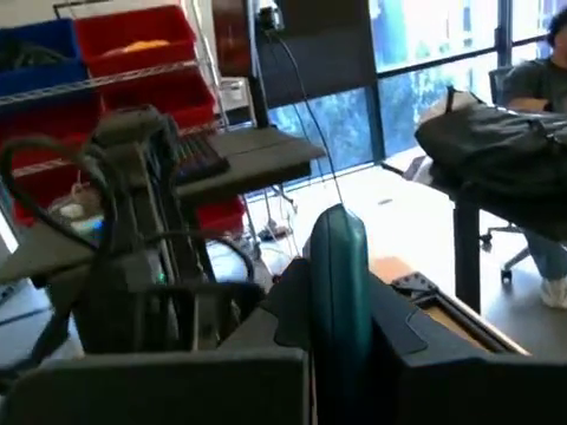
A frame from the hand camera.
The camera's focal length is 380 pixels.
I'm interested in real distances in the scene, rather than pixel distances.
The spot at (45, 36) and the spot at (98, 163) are 219 centimetres apart.
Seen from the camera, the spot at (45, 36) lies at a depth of 203 centimetres.
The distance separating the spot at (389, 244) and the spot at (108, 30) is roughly 214 centimetres.
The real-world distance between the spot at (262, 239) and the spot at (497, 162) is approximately 174 centimetres.
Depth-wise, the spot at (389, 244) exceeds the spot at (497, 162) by 139 centimetres.
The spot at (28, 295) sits 242 centimetres from the camera.
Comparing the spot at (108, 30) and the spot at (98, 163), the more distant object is the spot at (108, 30).
